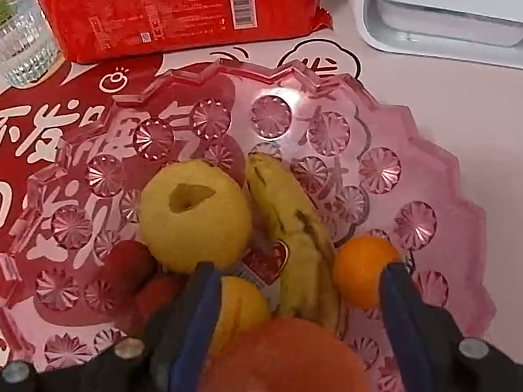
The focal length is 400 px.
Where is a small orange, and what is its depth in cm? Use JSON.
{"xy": [362, 270], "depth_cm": 19.6}
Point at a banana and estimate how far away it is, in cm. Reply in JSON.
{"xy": [298, 239], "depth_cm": 21.8}
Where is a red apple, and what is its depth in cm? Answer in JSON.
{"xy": [291, 384], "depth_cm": 13.7}
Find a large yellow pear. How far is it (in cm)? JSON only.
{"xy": [193, 217], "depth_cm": 20.9}
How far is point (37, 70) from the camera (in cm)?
37.4
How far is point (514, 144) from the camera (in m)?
0.309
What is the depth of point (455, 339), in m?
0.081
